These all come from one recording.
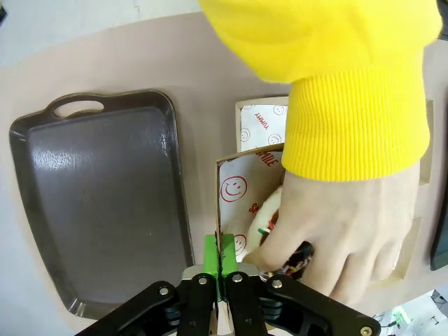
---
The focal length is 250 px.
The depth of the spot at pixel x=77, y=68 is 305 mm.
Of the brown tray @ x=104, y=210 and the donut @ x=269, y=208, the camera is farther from the brown tray.
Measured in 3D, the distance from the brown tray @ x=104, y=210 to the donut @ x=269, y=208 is 295 mm.
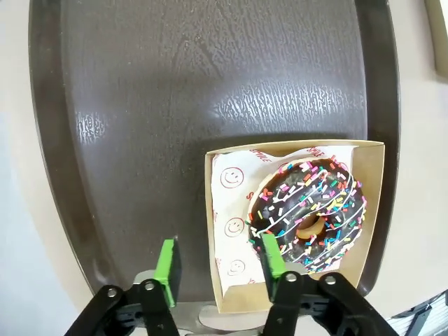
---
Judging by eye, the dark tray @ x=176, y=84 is 179 mm from the camera.
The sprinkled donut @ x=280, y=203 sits 164 mm from the camera.
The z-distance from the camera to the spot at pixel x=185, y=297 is 239 mm.
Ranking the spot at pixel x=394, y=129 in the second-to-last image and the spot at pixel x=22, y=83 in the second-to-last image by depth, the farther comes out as the spot at pixel x=22, y=83 in the second-to-last image.
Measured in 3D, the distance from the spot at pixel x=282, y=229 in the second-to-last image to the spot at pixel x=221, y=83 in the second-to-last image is 233 mm.
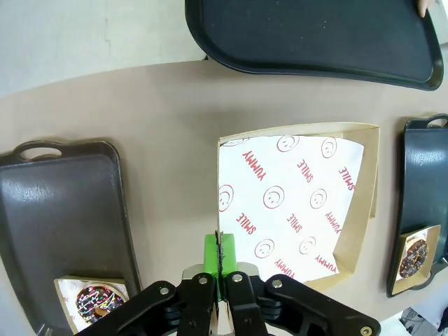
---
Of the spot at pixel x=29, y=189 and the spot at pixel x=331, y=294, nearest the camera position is the spot at pixel x=29, y=189.
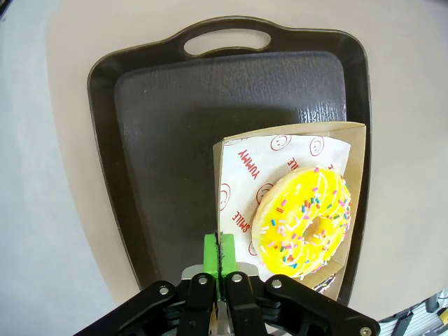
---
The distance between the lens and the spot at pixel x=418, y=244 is 319 mm.
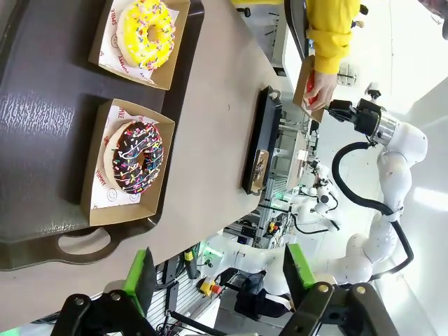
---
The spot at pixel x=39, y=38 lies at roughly 171 mm from the camera.
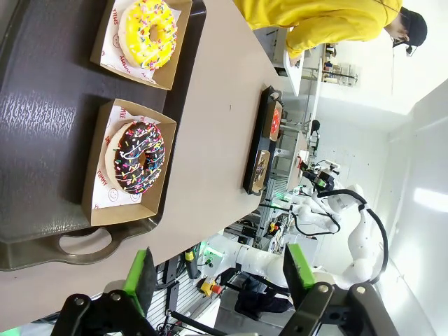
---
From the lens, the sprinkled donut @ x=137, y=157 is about 292 mm away.
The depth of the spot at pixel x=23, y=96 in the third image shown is 315 mm.
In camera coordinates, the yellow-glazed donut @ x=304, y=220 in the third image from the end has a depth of 164 mm.
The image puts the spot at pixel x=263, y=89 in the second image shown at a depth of 181 mm.
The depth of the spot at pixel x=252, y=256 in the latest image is 1031 mm.
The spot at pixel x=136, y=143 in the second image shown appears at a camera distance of 191 mm.
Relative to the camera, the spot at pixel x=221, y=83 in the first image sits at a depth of 317 mm.
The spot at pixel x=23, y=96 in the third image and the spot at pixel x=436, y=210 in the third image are 868 mm apart.
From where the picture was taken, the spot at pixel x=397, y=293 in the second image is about 254 mm away.
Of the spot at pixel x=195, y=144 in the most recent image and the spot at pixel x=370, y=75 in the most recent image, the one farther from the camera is the spot at pixel x=370, y=75 in the most recent image.
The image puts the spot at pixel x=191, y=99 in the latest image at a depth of 449 mm.
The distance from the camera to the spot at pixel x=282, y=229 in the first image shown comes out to 140 mm.
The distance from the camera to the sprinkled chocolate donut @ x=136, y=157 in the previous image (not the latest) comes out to 293 mm.
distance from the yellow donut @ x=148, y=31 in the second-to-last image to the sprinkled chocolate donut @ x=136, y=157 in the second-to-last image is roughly 158 mm
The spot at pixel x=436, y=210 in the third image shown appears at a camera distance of 435 mm.
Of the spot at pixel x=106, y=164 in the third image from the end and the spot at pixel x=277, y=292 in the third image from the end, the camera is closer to the spot at pixel x=277, y=292 in the third image from the end.
